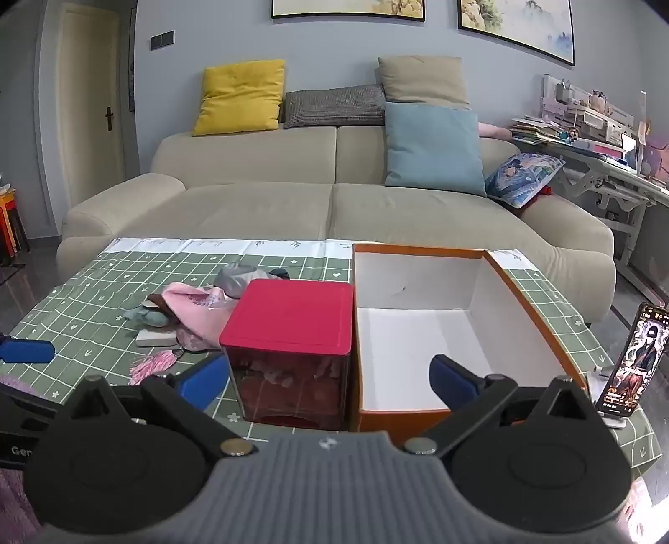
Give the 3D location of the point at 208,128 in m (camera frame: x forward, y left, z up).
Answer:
(1.285, 0.574, 0.729)

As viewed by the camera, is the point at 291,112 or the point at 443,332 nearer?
the point at 443,332

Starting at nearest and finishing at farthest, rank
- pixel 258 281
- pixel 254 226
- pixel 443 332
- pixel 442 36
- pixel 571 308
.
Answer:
pixel 258 281 < pixel 443 332 < pixel 571 308 < pixel 254 226 < pixel 442 36

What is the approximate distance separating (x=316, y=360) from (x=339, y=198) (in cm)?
83.9

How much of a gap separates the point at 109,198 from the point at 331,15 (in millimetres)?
1319

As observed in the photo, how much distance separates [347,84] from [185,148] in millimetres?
848

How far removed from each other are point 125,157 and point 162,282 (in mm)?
2790

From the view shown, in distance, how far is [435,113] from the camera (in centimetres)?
115.8

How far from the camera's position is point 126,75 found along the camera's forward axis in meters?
2.019

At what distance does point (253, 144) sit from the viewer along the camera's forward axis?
1.301m

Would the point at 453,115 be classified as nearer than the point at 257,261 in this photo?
No

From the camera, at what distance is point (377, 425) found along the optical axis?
0.674 feet

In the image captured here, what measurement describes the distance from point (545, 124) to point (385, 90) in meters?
0.815

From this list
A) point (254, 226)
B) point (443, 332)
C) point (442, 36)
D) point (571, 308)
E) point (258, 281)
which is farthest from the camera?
point (442, 36)

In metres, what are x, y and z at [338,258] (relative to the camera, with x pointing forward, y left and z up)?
(0.656, -0.019, 0.048)

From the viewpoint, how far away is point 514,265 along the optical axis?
649 mm

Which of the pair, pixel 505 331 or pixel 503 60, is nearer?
pixel 505 331

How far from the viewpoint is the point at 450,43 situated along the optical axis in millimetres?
1149

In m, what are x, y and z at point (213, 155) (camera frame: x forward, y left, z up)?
(1.315, 0.540, 0.593)

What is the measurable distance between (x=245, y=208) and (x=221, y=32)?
1146 millimetres

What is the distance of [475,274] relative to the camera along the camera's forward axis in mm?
457

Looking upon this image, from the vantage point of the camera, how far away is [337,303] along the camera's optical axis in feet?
1.013

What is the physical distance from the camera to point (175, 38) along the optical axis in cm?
118.1
